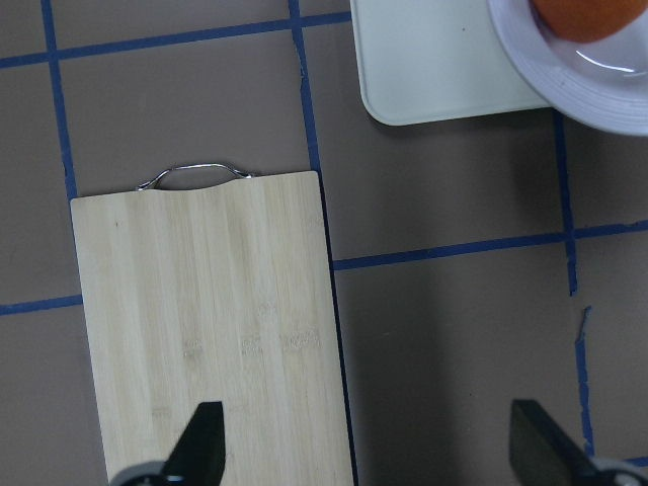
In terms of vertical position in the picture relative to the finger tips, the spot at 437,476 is further down.
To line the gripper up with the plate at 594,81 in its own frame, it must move 167 mm up.
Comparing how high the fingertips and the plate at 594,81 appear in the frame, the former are lower.
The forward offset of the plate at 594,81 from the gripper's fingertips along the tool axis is 239 mm.
